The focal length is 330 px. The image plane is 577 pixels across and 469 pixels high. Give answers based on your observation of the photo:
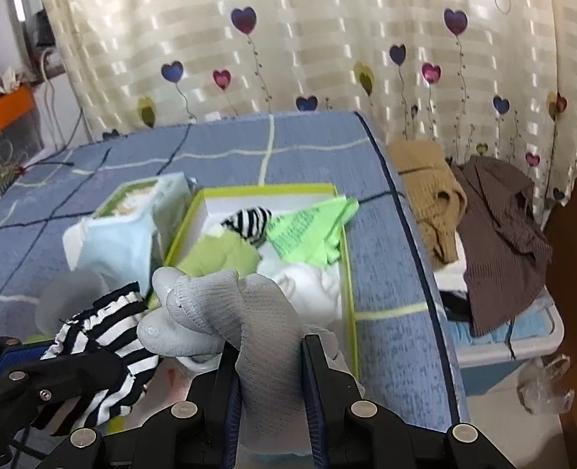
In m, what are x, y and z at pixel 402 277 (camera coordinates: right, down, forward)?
(0.101, 0.036, 0.278)

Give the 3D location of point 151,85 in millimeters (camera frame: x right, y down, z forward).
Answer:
(-285, -322, 617)

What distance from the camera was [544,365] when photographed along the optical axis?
2.428ft

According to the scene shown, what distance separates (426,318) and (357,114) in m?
0.462

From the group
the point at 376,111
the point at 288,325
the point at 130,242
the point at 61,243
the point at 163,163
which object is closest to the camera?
the point at 288,325

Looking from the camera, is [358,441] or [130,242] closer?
[358,441]

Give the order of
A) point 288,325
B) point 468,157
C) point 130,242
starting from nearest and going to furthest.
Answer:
point 288,325 → point 130,242 → point 468,157

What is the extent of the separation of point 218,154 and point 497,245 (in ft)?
1.887

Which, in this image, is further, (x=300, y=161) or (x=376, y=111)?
(x=376, y=111)

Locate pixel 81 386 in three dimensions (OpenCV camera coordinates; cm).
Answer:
(-8.5, 6.2, 10.7)

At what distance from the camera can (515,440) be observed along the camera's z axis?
66.5cm

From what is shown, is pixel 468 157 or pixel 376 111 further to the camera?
pixel 468 157

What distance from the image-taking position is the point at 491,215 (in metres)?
0.649

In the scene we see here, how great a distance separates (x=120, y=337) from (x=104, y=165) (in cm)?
53.2

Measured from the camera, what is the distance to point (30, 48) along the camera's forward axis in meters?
0.607

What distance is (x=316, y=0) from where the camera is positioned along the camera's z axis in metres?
0.540

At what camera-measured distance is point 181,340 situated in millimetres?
114

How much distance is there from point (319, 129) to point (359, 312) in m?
0.385

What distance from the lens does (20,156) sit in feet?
2.267

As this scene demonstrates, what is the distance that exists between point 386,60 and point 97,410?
0.699m

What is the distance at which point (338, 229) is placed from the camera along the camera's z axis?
29.9cm

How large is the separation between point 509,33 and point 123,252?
0.831 m

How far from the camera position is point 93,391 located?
114 mm
